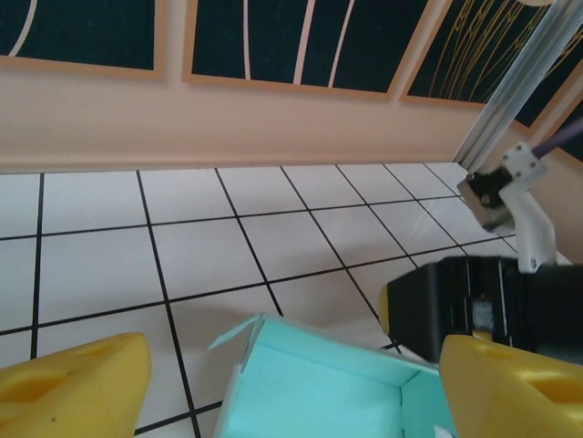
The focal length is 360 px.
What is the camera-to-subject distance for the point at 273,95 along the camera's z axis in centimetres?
49.3

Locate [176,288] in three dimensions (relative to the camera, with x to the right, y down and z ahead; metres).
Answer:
(-0.107, 0.063, 0.338)

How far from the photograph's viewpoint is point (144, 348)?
0.300 ft

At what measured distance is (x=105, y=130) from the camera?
432 mm

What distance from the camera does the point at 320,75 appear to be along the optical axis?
0.500 m

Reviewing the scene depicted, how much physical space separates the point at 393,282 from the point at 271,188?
0.282m

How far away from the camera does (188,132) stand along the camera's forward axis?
479 millimetres

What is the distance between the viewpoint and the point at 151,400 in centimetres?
26.3

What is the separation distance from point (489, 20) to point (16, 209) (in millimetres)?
684

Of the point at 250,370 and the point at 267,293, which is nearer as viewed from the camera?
the point at 250,370

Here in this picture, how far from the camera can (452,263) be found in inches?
8.48

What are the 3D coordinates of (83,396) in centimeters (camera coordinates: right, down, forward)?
(-3.8, 3.2, 6.6)

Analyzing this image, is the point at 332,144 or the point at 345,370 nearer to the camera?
the point at 345,370

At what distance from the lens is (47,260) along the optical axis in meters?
0.324

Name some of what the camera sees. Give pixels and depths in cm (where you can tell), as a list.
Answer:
- paper box [318,392]: 29.6 cm
- cable [567,137]

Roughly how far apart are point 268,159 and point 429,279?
0.382 meters

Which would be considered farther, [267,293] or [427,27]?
[427,27]

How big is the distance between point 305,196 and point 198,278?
0.671 ft
